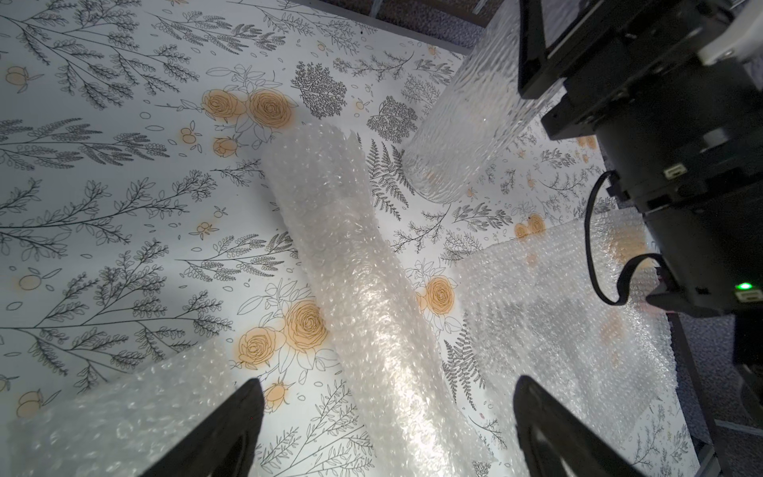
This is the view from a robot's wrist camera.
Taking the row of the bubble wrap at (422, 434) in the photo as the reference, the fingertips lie above it.
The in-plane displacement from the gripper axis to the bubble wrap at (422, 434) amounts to 0.027m to the right and 0.117m down.
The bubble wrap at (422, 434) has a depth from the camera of 0.192m.
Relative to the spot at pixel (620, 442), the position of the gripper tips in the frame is higher.
